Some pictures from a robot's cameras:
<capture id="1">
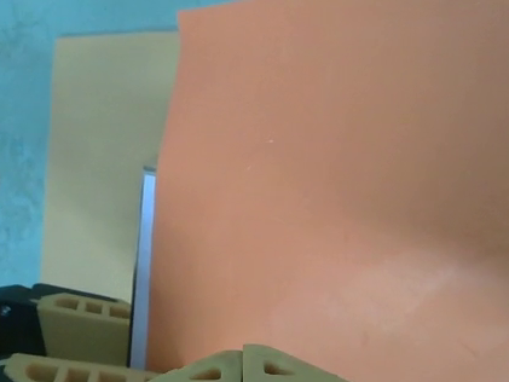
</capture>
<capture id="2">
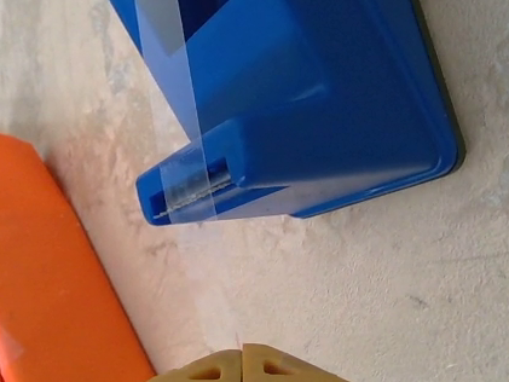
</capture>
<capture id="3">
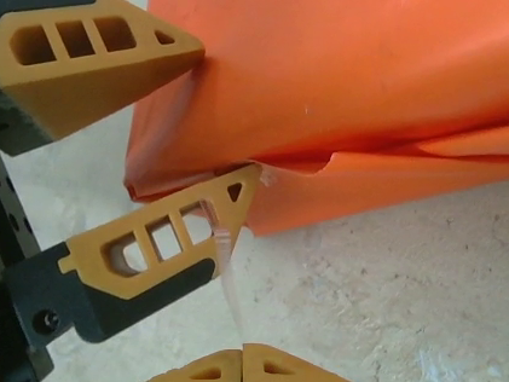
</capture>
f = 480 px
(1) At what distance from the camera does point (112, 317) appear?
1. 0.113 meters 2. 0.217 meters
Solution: 1. 0.113 meters
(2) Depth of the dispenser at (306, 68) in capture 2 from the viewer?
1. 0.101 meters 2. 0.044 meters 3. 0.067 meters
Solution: 1. 0.101 meters
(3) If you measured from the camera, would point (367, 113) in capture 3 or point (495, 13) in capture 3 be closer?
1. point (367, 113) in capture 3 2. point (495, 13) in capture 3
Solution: 2. point (495, 13) in capture 3
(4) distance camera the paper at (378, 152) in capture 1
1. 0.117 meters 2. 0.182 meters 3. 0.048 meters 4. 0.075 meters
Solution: 2. 0.182 meters
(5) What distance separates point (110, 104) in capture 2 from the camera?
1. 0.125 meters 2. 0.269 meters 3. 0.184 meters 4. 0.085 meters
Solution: 2. 0.269 meters
